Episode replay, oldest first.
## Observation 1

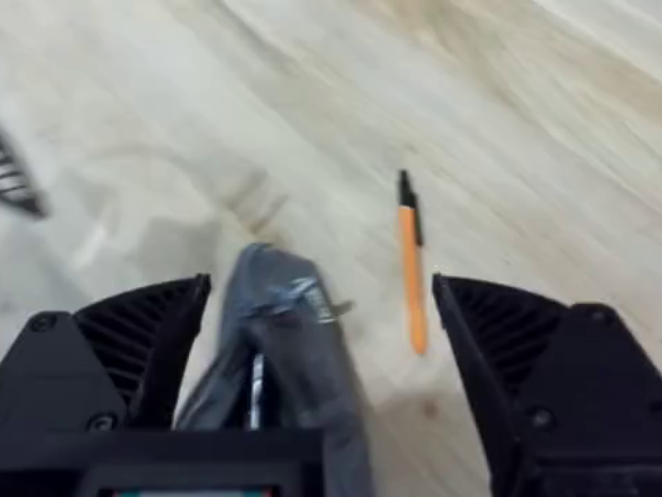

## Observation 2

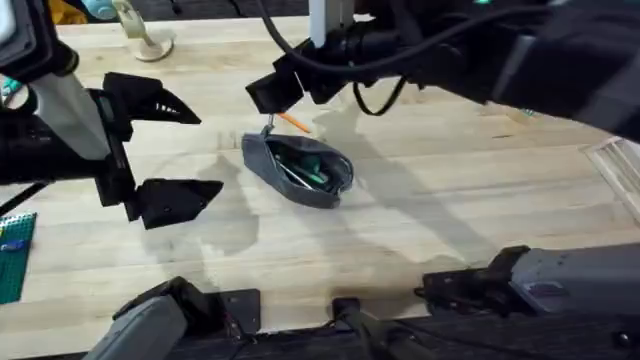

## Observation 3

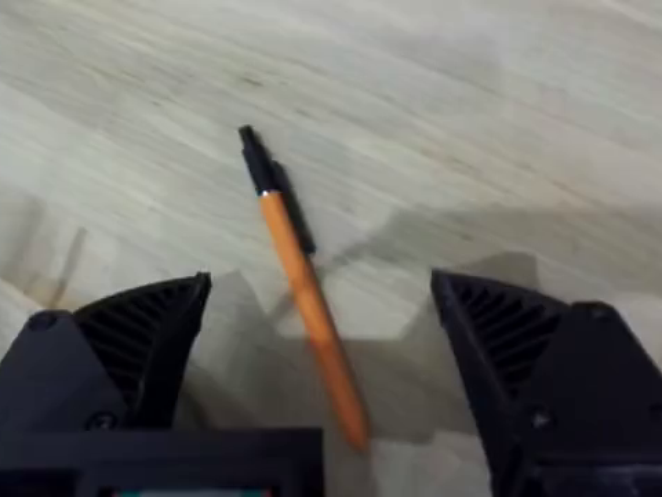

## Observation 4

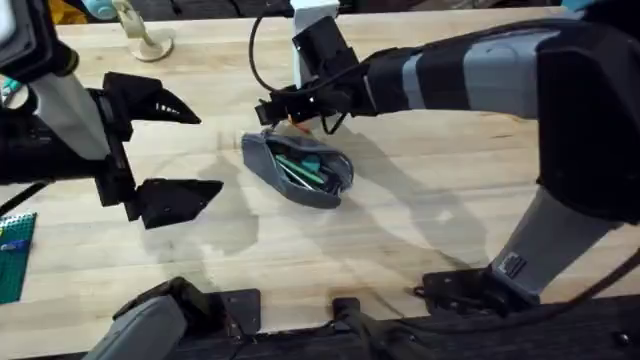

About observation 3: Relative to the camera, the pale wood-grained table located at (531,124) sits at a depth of 20.5cm.
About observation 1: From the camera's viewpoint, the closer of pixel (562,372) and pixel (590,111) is pixel (562,372).
